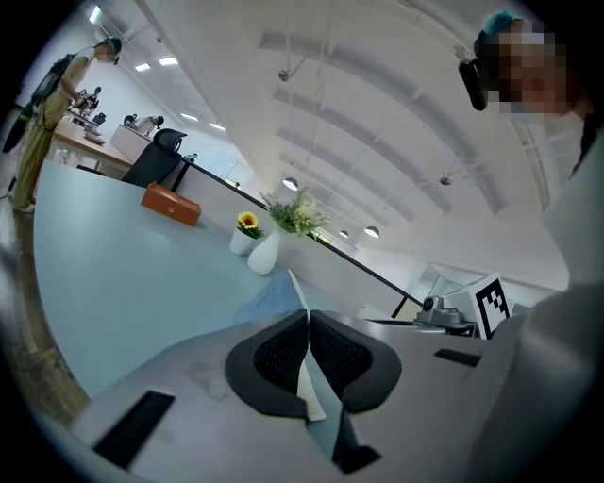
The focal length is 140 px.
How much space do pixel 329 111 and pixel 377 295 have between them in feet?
12.403

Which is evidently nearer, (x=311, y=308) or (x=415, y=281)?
(x=311, y=308)

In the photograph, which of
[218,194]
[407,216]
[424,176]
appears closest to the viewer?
[218,194]

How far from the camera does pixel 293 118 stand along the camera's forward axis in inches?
122.61

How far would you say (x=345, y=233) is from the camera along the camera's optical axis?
5.857 meters

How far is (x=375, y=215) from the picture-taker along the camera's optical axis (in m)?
5.075

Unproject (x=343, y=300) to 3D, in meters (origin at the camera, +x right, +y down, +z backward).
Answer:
(0.235, 0.370, -0.829)

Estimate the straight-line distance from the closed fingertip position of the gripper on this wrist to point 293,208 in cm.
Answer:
43.6

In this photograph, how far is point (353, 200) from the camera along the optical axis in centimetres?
503.7

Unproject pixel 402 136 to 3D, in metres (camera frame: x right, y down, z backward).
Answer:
(1.970, -2.119, -2.162)

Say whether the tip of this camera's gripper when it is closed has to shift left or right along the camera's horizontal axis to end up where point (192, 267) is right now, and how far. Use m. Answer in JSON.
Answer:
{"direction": "left", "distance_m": 0.292}

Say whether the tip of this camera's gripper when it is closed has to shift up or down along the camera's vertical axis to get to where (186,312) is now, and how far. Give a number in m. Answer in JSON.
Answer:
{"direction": "down", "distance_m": 0.069}

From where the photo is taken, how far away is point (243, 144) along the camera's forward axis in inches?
127.36

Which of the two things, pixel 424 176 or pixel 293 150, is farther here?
pixel 293 150

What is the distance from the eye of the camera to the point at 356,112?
2.309 meters

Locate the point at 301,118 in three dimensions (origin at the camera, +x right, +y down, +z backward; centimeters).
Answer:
(-9.1, -318.8, -303.5)

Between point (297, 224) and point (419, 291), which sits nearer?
point (297, 224)

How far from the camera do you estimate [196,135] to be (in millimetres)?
3586

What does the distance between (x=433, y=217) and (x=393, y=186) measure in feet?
5.264

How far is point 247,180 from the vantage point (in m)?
4.878

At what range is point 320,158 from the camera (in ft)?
13.269

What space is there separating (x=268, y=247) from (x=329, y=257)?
0.414 m

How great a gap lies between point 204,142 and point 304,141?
11.371ft

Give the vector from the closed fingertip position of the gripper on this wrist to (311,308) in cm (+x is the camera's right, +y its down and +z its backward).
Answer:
(1.8, 20.8, -40.4)

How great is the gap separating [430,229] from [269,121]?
5468 mm

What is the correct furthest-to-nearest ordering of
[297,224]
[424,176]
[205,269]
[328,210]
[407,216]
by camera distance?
[328,210]
[407,216]
[424,176]
[297,224]
[205,269]

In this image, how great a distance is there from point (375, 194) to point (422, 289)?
3.219 m
